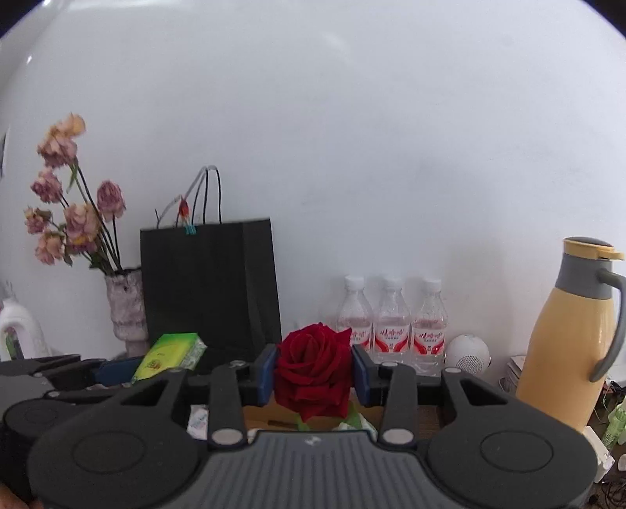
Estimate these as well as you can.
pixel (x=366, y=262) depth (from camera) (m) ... 0.482
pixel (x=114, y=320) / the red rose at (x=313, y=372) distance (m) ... 0.593
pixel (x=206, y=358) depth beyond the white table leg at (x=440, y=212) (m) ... not in this picture
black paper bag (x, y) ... (x=211, y=290)
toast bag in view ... no
